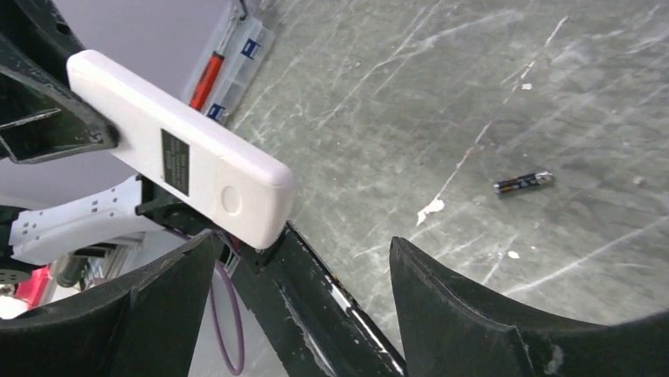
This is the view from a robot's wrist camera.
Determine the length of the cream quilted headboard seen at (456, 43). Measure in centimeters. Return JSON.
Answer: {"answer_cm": null}
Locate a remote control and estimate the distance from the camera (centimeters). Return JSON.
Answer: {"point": [236, 185], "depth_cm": 17.3}
